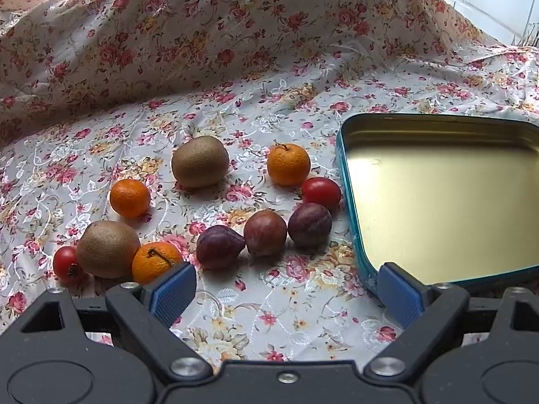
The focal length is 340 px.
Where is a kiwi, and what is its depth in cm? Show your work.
Pixel: (199, 163)
Endpoints: (174, 176), (226, 150)
Apparent size = √((226 - 174)² + (176 - 150)²) = 58 px
Physical size ≈ 5.7 cm
Distance from the camera = focal length × physical size / apparent size = 340 × 5.7 / 58 = 33.4 cm
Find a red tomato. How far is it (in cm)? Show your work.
Pixel: (317, 190)
Endpoints: (302, 184), (340, 199)
Apparent size = √((340 - 302)² + (199 - 184)²) = 41 px
Physical size ≈ 3.7 cm
Distance from the camera = focal length × physical size / apparent size = 340 × 3.7 / 41 = 30.7 cm
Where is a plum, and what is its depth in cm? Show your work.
Pixel: (264, 231)
Endpoints: (265, 210), (265, 255)
Apparent size = 255 - 210 = 45 px
Physical size ≈ 3.8 cm
Distance from the camera = focal length × physical size / apparent size = 340 × 3.8 / 45 = 28.7 cm
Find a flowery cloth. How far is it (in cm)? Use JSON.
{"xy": [254, 45], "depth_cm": 47.3}
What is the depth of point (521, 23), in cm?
100.6
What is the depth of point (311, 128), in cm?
40.4
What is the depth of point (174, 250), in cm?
25.6
